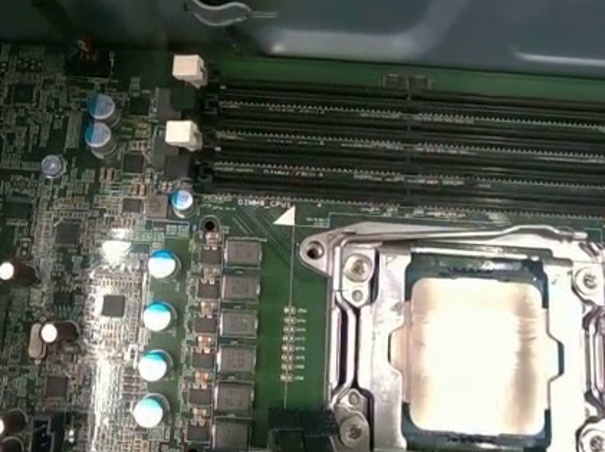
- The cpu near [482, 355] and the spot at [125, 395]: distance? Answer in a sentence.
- I get 4.1 inches.
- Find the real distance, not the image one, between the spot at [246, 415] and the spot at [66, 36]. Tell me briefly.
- Roughly 4.8 inches.
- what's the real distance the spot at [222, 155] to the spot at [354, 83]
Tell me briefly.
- Around 1.9 inches.
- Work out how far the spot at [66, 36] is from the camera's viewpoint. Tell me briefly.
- 6.4 inches.
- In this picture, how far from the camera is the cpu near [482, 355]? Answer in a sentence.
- I'd estimate 6.6 inches.
